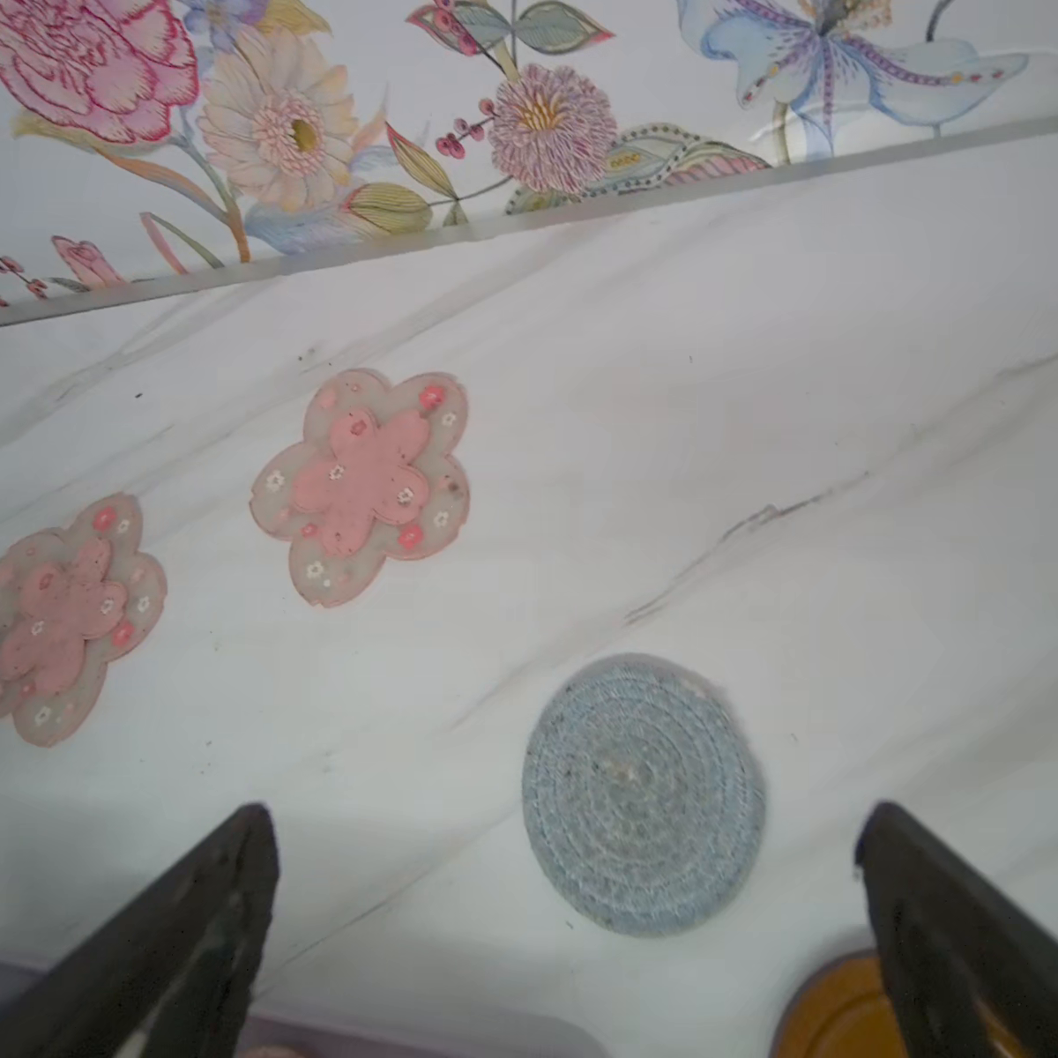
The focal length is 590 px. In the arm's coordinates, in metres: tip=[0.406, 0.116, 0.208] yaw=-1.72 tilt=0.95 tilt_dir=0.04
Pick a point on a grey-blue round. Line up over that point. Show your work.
Grey-blue round: at (645, 802)
Where the gripper would land: (666, 820)
Error right in the picture ≈ -0.009 m
Error up in the picture ≈ 0.007 m
Picture right, in the arm's axes = (cos(yaw), sin(yaw)) = (cos(-1.72), sin(-1.72)) = (-0.149, -0.989)
Picture up, in the arm's axes = (-sin(yaw), cos(yaw)) = (0.989, -0.149)
Move = error right * picture right + error up * picture up = -0.009 * (-0.149, -0.989) + 0.007 * (0.989, -0.149) = (0.008, 0.008) m
Goal = tip + move = (0.406, 0.116) + (0.008, 0.008) = (0.414, 0.124) m
Distance to move = sqrt(0.008^2 + 0.008^2) = 0.011 m
Lined up before moving (within 0.02 m)? 0.011 < 0.02, so yes
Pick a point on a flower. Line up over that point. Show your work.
Flower: at (551, 134)
Where the gripper would land: (666, 820)
Error right in the picture ≈ -0.045 m
Error up in the picture ≈ 0.406 m
Picture right, in the arm's axes = (cos(yaw), sin(yaw)) = (cos(-1.72), sin(-1.72)) = (-0.149, -0.989)
Picture up, in the arm's axes = (-sin(yaw), cos(yaw)) = (0.989, -0.149)
Move = error right * picture right + error up * picture up = -0.045 * (-0.149, -0.989) + 0.406 * (0.989, -0.149) = (0.408, -0.016) m
Goal = tip + move = (0.406, 0.116) + (0.408, -0.016) = (0.814, 0.100) m
Distance to move = sqrt(0.408^2 + (-0.016)^2) = 0.408 m
Lined up before moving (within 0.02 m)? 0.408 >= 0.02, so no
